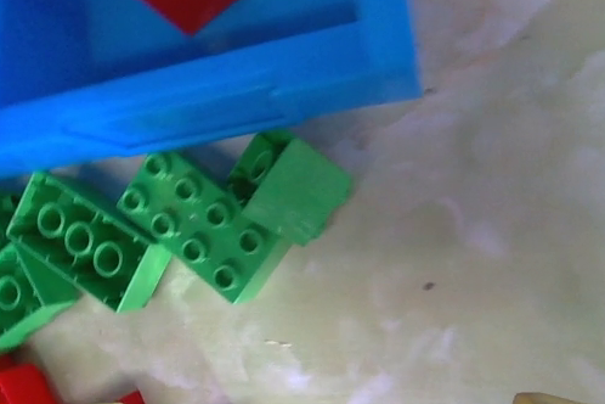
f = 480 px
How long is the green lego at pixel (174,201), in centimetres? Reply in plain English.
=> Taking its longest dimension, the green lego at pixel (174,201) measures about 6.4 cm.
Quick check: width of the green lego at pixel (174,201), in centimetres? Reply in plain English.
=> The green lego at pixel (174,201) is approximately 3.1 cm in width.
How far is it from the green lego at pixel (174,201) over to the blue tray at pixel (49,69), in centimetres? Reply in plain English.
=> The blue tray at pixel (49,69) lies at a distance from the green lego at pixel (174,201) of about 7.1 cm.
